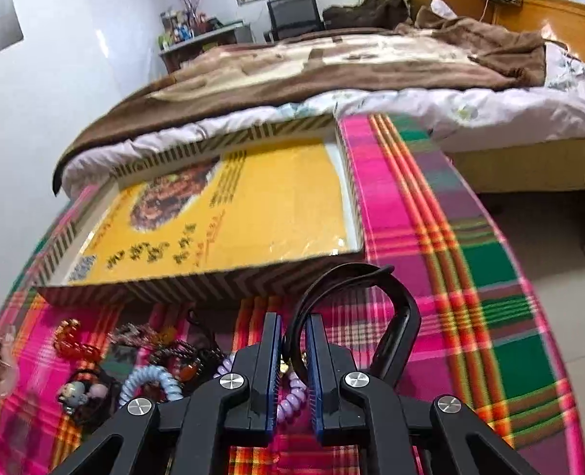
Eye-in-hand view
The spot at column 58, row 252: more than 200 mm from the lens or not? yep
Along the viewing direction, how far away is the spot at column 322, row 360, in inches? 3.5 in
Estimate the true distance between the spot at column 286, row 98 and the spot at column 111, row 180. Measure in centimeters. 46.1 cm
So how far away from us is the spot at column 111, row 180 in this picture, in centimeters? 37.8 cm
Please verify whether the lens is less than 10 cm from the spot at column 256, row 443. yep
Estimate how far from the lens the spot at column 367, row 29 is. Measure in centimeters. 156.8 cm
